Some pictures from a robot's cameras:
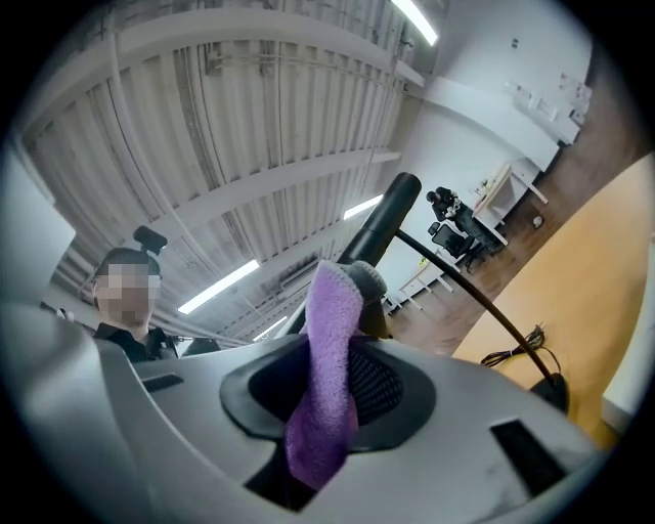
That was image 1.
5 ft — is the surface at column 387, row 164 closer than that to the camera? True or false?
False
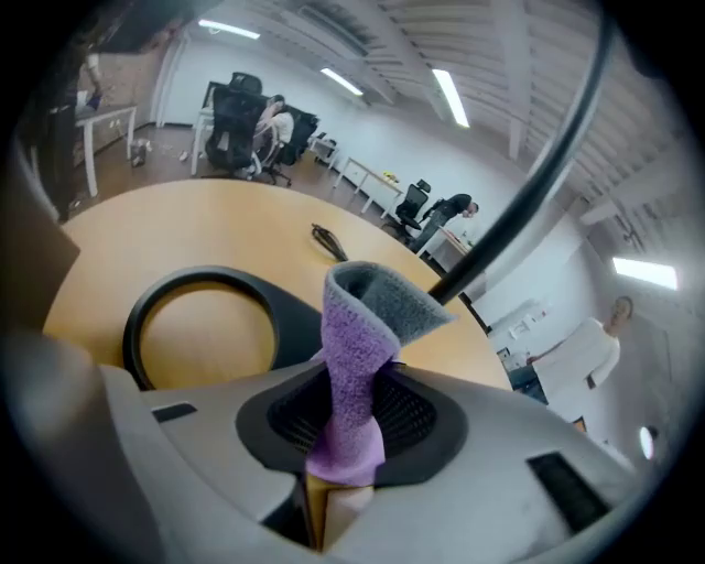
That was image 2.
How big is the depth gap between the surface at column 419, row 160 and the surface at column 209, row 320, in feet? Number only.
10.1
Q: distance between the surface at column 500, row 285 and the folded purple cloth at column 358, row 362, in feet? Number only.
11.4
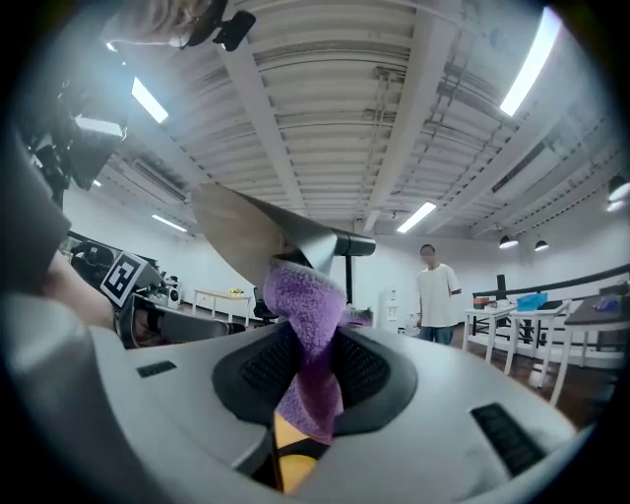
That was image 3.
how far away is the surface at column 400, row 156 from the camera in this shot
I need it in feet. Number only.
4.9
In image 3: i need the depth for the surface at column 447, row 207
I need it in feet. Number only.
8.6
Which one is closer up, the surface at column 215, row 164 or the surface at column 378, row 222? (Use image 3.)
surface at column 215, row 164
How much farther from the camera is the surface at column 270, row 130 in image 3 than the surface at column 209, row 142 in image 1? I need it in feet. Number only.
1.4
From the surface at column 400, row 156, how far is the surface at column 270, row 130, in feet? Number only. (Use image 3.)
5.3
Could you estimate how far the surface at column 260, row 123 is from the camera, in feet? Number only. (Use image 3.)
4.3
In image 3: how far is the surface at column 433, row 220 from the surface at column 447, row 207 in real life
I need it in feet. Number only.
2.0
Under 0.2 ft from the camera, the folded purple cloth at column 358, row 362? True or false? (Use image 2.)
False
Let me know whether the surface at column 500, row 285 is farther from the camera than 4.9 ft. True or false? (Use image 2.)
True
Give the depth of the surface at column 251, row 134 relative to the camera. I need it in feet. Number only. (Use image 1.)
4.2
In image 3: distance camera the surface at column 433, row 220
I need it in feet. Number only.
10.5
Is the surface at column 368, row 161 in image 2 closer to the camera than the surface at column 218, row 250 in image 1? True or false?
False
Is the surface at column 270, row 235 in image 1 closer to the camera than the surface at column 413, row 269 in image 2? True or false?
False
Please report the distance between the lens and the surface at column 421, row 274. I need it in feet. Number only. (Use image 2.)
1.6
